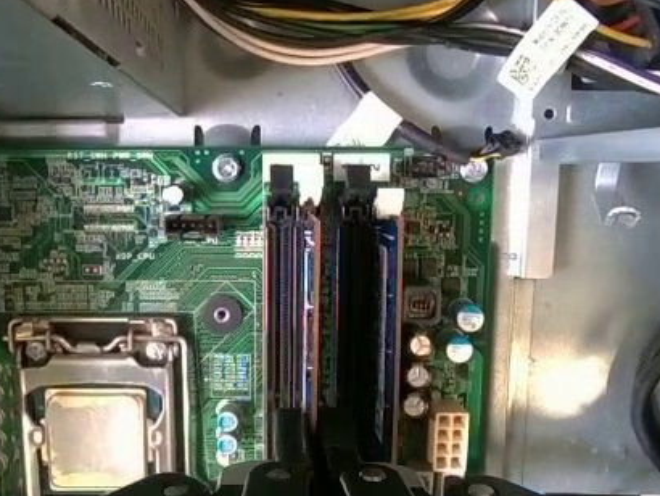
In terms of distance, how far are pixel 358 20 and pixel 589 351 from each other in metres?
0.133

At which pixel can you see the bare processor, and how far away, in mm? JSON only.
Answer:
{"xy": [94, 437], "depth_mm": 184}

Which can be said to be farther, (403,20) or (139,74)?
(403,20)

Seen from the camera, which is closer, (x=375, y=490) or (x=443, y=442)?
(x=375, y=490)

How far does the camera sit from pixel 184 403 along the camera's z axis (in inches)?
7.36

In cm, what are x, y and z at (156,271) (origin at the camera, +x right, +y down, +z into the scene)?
(-5.1, 0.7, 18.5)

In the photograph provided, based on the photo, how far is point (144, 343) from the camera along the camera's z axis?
18.5 cm

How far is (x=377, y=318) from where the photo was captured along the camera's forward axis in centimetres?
17.1

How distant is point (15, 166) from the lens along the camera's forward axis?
0.579 feet

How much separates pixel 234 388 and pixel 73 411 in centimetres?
4.9

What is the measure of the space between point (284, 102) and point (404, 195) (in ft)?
0.149

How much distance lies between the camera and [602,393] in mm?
224

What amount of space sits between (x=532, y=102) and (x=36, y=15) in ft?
0.531

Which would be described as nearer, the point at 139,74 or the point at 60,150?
the point at 139,74

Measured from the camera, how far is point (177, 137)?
189mm

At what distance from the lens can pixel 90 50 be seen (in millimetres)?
84

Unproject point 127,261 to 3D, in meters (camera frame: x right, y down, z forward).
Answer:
(-0.060, 0.004, 0.183)

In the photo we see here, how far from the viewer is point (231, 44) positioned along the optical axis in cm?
18.8

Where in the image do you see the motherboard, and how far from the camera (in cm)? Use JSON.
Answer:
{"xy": [119, 237], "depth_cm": 18.2}
